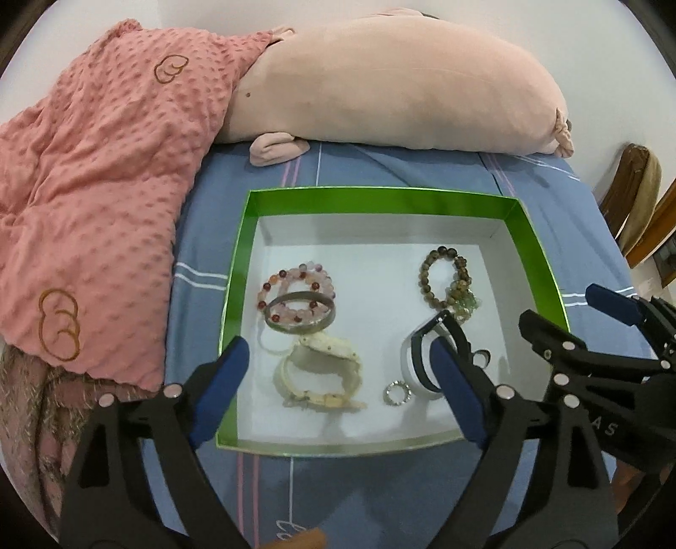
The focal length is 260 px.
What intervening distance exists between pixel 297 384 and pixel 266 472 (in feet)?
0.29

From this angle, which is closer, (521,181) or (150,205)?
(150,205)

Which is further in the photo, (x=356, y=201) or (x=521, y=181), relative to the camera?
(x=521, y=181)

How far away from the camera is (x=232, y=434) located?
138 millimetres

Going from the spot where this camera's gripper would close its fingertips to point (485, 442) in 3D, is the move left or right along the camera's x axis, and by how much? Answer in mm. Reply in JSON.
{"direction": "right", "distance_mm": 44}

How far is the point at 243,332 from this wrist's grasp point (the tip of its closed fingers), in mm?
98

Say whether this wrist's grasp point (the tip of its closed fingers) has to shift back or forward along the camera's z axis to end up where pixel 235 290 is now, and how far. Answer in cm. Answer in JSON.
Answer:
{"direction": "forward", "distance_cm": 4.9}

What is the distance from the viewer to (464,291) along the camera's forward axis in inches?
9.19

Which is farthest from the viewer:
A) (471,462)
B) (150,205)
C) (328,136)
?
(328,136)

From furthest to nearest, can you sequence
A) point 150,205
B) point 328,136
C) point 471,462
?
point 328,136
point 150,205
point 471,462

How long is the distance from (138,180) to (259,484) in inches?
13.36

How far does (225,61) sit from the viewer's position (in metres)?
0.26

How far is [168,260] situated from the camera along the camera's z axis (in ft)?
0.77

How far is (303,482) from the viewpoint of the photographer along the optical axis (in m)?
0.16

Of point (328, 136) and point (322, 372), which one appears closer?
point (322, 372)

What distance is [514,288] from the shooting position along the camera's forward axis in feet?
0.76

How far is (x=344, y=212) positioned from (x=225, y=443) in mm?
214

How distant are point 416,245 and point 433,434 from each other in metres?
0.19

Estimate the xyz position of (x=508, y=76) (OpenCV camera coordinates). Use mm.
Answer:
(260, -294, 248)

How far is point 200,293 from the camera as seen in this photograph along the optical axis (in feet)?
0.80

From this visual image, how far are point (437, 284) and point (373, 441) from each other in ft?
0.54

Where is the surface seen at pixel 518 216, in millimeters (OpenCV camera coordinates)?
(191, -55, 224)

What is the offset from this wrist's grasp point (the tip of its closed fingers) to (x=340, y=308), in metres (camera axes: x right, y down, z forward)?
(0.002, 0.002, 0.109)

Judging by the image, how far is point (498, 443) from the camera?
1.90 inches

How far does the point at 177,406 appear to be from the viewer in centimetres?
6.2

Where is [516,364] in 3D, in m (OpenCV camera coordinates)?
(0.181, 0.097, 0.207)

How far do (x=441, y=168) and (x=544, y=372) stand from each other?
30.7 centimetres
